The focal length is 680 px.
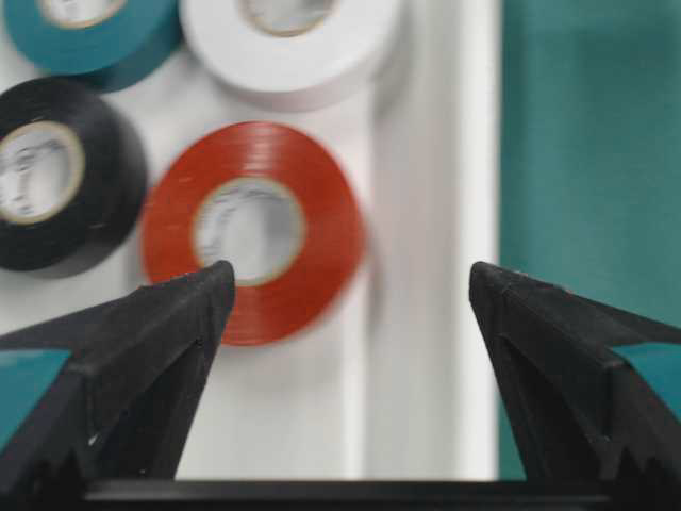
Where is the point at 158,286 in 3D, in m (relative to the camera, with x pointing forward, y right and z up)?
(0.139, -0.035, -0.007)

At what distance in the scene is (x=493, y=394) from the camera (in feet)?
0.697

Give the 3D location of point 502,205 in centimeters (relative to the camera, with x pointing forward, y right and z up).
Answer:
(22.2, 5.7, 1.5)

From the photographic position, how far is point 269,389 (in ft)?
0.742

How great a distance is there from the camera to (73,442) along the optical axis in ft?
0.297

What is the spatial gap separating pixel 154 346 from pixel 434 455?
0.402ft

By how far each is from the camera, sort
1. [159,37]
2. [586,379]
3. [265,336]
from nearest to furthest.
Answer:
[586,379] < [265,336] < [159,37]

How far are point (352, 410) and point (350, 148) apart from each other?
0.289ft

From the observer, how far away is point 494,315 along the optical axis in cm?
14.5

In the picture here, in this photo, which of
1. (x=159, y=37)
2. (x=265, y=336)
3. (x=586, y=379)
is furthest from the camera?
(x=159, y=37)

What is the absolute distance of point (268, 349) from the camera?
22.9cm

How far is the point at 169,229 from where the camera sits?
0.731 ft

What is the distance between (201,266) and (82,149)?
59 mm

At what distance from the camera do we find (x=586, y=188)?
0.721ft

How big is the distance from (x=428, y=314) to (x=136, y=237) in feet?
0.349

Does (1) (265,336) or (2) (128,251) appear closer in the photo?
(1) (265,336)

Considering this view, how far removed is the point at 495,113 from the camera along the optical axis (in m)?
0.227

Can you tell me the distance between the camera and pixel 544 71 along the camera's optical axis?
0.745 feet

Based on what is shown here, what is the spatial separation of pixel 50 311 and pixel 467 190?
0.502 ft

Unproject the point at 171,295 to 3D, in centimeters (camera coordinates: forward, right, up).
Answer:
(13.3, -3.1, -0.9)

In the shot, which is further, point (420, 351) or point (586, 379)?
point (420, 351)

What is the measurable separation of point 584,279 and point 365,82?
3.86 inches
